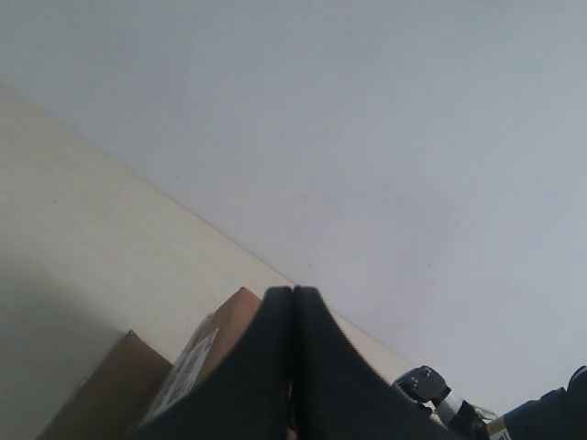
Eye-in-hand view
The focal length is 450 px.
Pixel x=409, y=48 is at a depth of 60.4 centimeters.
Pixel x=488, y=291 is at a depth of 75.1 centimeters.
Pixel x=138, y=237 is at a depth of 54.7 centimeters.
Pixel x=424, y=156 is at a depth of 66.1 centimeters.
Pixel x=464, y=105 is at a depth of 63.3 centimeters.
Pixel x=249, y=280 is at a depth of 65.1 centimeters.
